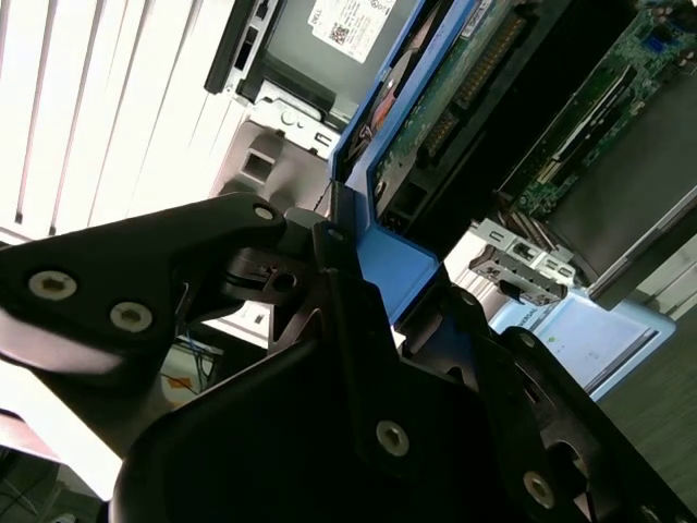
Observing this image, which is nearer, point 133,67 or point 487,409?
point 487,409

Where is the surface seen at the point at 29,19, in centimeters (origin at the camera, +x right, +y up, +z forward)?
(-30.3, 22.9, 40.8)

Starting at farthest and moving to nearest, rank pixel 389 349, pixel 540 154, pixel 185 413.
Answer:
1. pixel 540 154
2. pixel 389 349
3. pixel 185 413

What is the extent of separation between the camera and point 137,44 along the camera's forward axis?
1.367ft

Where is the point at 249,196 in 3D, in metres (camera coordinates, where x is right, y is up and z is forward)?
(-0.025, 0.016, 0.112)

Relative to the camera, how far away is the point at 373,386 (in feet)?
0.239

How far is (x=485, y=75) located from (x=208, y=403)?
104mm

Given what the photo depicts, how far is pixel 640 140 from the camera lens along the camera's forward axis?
40.3cm

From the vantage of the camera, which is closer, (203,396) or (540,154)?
(203,396)

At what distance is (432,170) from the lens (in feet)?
0.411

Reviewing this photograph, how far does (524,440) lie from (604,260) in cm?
35.3

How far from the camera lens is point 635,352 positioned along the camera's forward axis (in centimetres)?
57.5

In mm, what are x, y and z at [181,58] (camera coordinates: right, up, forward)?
(-164, 198, 422)

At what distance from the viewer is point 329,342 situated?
84 mm

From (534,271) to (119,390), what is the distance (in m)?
0.388

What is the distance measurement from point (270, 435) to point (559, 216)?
47.6 cm

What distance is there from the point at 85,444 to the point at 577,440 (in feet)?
0.323

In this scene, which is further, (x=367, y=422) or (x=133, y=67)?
(x=133, y=67)

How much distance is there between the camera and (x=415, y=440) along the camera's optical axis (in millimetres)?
68

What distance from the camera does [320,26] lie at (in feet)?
0.876

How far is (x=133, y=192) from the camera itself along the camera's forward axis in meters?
0.500

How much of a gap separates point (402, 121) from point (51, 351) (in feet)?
0.402

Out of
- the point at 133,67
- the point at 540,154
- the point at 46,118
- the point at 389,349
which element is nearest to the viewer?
the point at 389,349
